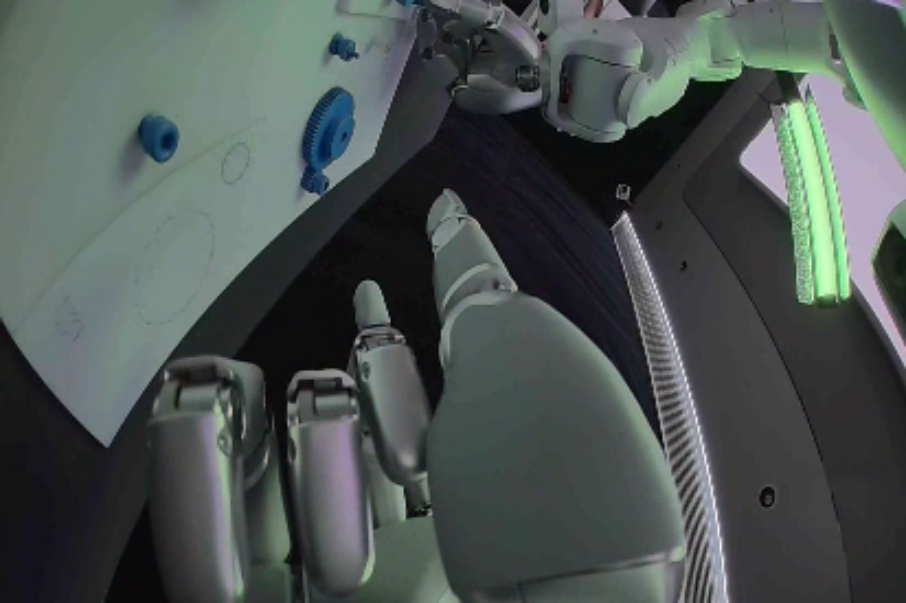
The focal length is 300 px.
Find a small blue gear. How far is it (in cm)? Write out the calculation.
Pixel: (330, 128)
Edge pixels: (302, 185), (348, 93)
Span in the image = √((348 − 302)² + (185 − 93)²) = 103 px
Real span ≈ 7.7 cm
Distance from the camera = focal length × real span / span in the image = 300 × 7.7 / 103 = 22.4 cm
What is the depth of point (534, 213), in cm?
164.9
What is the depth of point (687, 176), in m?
1.951
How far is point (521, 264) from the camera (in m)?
1.319
